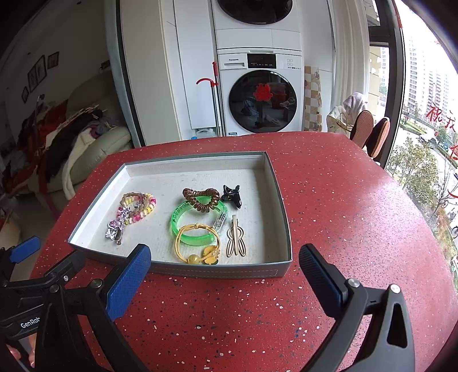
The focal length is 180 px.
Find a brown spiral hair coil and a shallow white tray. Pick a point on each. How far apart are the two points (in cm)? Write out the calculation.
Brown spiral hair coil: at (189, 194), depth ≈ 23.7 cm
Shallow white tray: at (261, 216), depth ≈ 23.0 cm
Offset in the image plane ≈ 10.1 cm
Depth offset = 23.7 - 23.0 = 0.7 cm
Total distance = √(offset in the image plane² + depth offset²) = √(10.1² + 0.7²) = 10.1 cm
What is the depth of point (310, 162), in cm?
32.7
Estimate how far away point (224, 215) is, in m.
0.22
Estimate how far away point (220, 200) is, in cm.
25.5
